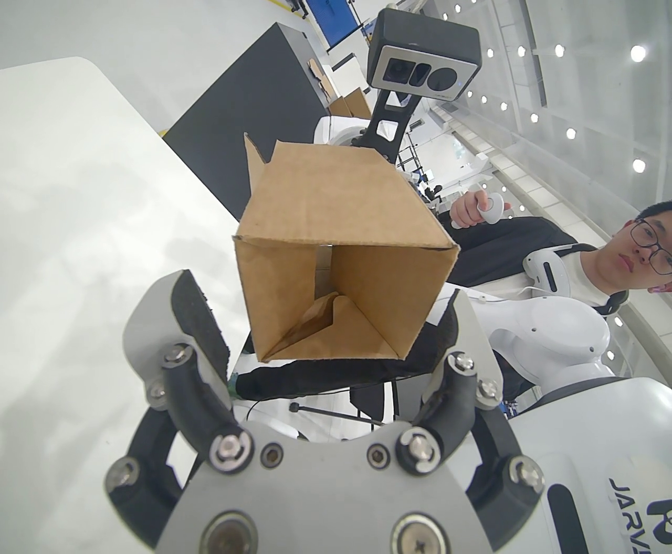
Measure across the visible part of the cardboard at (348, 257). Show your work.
True size: about 7.8 cm
Opposite edges: (235, 247), (451, 267)
Size in pixels = sqrt((451 - 235)^2 + (267 - 247)^2) = 217 px
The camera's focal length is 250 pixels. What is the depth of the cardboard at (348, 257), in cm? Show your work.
Depth = focal length * true size / size in pixels = 250 * 7.8 / 217 = 9.0 cm
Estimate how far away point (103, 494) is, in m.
0.28
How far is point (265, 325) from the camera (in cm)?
12.0
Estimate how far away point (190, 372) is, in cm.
6.9
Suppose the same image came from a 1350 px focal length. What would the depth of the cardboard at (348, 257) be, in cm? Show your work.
Depth = focal length * true size / size in pixels = 1350 * 7.8 / 217 = 48.5 cm
